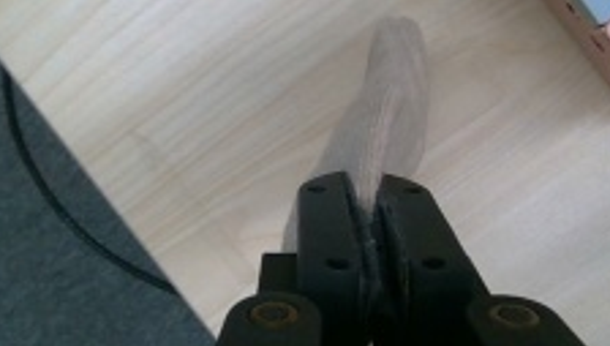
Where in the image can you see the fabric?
(385, 104)

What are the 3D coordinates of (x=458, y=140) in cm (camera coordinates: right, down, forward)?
(6.8, -1.4, 26.0)

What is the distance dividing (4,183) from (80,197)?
0.425 ft

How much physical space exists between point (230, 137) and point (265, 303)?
0.20 metres

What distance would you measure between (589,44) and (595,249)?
0.09 m

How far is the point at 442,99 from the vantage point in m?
0.26

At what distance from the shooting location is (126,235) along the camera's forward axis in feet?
3.06

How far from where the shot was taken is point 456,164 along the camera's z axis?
261 mm

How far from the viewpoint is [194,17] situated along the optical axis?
0.27 meters

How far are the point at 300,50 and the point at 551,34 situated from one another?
106 mm

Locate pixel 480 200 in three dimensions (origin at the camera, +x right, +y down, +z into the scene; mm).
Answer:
(78, 12, 262)

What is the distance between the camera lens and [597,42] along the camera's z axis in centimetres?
22.6

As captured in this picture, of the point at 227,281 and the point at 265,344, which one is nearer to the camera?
the point at 265,344

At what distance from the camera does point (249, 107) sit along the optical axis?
26.8cm

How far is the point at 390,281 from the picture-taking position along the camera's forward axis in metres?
0.09

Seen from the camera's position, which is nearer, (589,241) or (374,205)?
(374,205)

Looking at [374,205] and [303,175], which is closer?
[374,205]

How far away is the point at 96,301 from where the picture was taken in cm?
95.4
